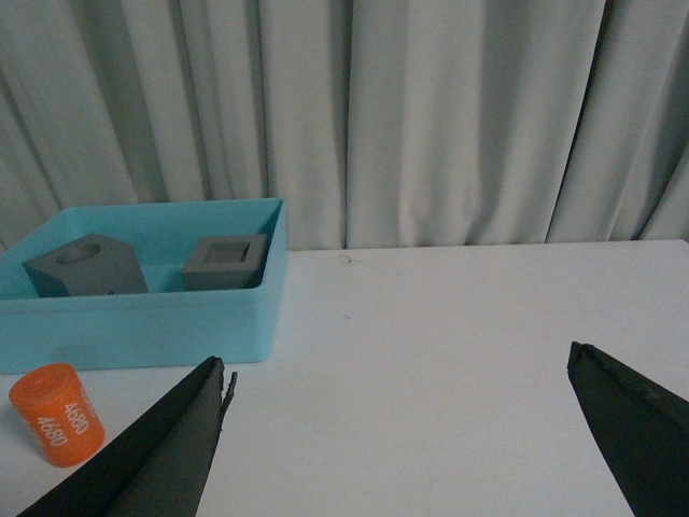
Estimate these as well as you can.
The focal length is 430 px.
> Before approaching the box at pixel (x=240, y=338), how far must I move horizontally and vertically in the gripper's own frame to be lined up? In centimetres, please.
Left by 12.1 cm; down by 23.0 cm
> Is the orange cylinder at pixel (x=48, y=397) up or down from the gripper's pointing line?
Down
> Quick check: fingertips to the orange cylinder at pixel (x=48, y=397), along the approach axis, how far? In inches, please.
6.4 in
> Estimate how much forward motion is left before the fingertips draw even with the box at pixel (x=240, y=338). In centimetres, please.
28.1 cm
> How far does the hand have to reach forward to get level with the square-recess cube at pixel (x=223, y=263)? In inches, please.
14.2 in
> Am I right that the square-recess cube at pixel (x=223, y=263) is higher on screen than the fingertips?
Yes
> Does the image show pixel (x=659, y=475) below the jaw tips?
Yes
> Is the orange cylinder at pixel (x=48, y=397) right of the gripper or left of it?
Left
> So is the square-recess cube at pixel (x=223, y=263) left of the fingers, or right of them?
Left
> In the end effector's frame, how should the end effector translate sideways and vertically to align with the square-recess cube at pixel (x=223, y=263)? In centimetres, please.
Left by 15.2 cm; down by 18.2 cm
